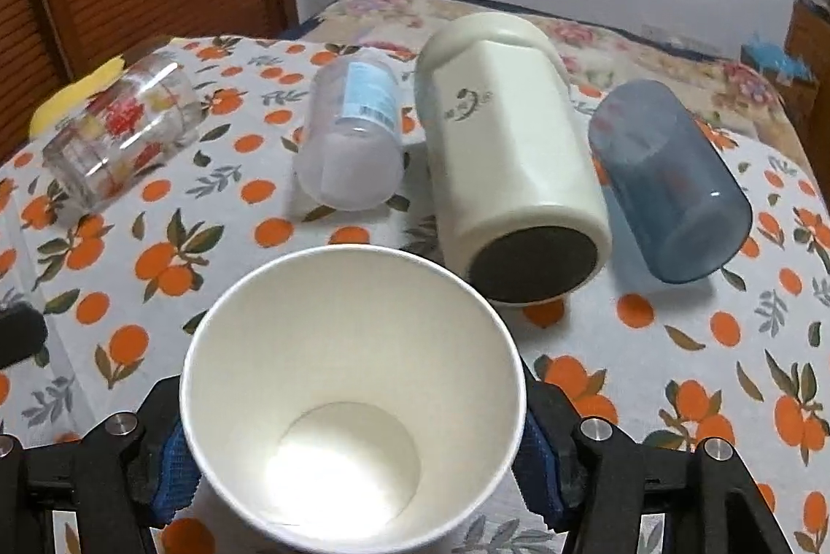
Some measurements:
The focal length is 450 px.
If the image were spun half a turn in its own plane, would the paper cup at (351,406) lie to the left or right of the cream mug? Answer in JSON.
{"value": "right"}
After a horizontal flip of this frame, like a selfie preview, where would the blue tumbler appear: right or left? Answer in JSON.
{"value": "left"}
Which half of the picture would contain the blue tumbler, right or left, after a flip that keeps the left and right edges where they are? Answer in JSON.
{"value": "right"}
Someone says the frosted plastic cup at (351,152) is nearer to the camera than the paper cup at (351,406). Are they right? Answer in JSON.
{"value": "no"}
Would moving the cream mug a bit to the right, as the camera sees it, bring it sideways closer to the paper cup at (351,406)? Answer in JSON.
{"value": "no"}
